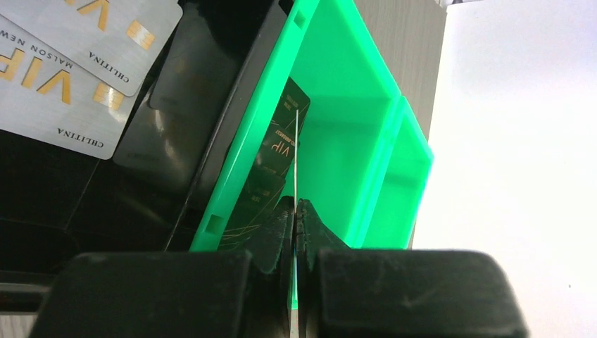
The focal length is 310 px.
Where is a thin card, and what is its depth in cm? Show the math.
Location: (63, 109)
Edges: (26, 136), (70, 60)
Size in the image = sqrt((70 - 26)**2 + (136 - 60)**2) = 88 px
Real size ~ 3.5 cm
Distance = focal length * real size / size in the image = 310 * 3.5 / 88 = 12.3 cm
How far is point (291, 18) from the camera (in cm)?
12.5
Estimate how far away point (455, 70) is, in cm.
52.7
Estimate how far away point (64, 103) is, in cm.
12.6
